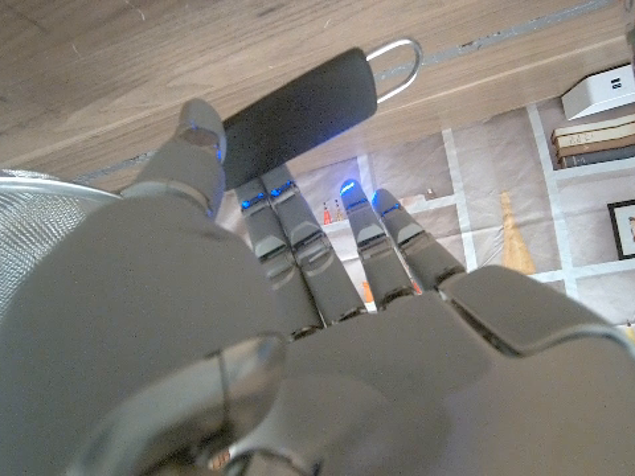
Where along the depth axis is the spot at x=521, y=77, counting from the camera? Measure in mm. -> 408 millimetres
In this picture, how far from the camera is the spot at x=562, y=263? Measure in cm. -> 49.3 centimetres
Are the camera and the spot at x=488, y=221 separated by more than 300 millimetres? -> yes
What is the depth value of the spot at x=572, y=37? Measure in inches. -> 13.1 inches
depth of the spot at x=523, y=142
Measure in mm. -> 524 millimetres
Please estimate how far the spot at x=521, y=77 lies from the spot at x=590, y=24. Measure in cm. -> 9.4 centimetres
